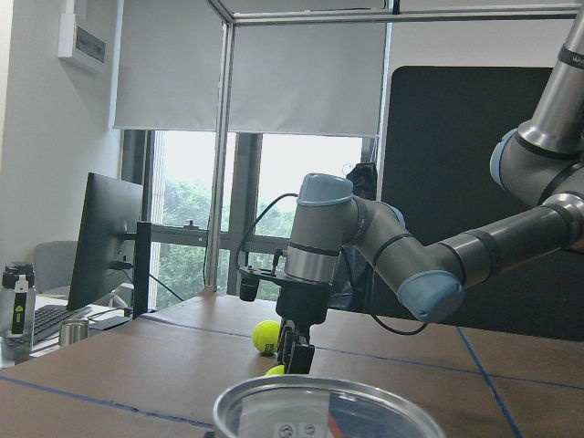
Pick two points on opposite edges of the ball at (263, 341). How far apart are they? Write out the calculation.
Actual span ≈ 7.0 cm
Edge pixels: (262, 355), (267, 320)
Span in the image = √((267 - 262)² + (355 - 320)²) = 35 px
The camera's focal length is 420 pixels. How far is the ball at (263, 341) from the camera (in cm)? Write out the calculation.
Depth = focal length · actual span / span in the image = 420 · 7.0 / 35 = 84.0 cm
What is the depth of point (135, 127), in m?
2.79
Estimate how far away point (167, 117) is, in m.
2.74
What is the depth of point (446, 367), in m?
0.88
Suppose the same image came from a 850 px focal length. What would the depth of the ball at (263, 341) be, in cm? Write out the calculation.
Depth = focal length · actual span / span in the image = 850 · 7.0 / 35 = 170.0 cm
